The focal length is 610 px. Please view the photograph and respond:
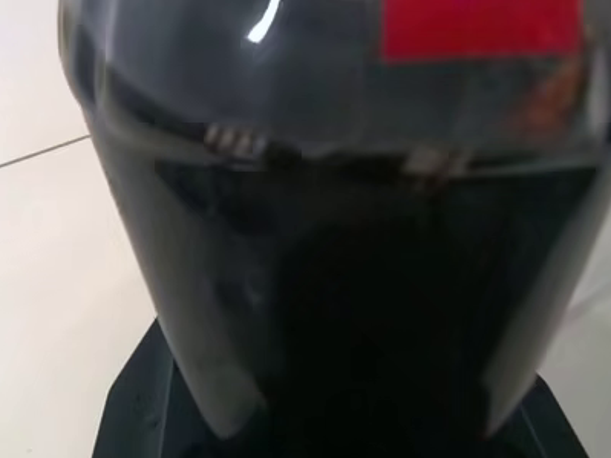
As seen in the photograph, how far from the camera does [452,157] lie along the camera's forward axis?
66 millimetres

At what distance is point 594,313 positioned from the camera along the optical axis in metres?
0.180

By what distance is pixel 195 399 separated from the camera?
67 millimetres

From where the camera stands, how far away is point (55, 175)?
231mm

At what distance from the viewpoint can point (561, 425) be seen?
7.2 cm

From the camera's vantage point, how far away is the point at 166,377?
0.225 feet

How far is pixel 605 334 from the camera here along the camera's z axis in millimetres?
175
